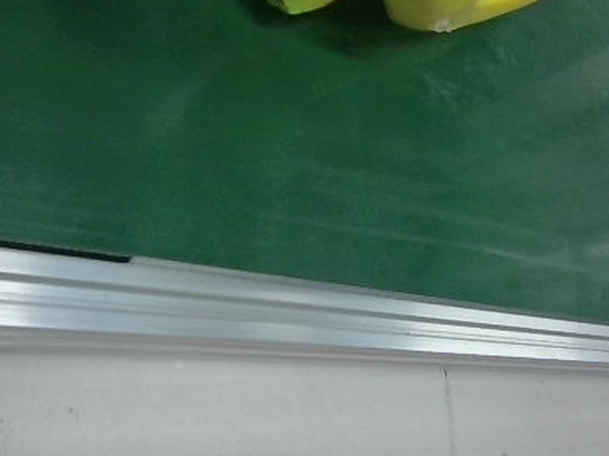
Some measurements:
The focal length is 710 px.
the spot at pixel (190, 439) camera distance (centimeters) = 40.6
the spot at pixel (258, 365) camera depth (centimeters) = 44.4
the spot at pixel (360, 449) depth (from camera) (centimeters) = 48.3
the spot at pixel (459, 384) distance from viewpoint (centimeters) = 55.9
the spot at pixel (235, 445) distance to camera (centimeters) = 42.3
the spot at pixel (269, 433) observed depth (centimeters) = 43.9
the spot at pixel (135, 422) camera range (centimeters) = 38.7
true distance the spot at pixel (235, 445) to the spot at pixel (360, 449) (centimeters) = 10.2
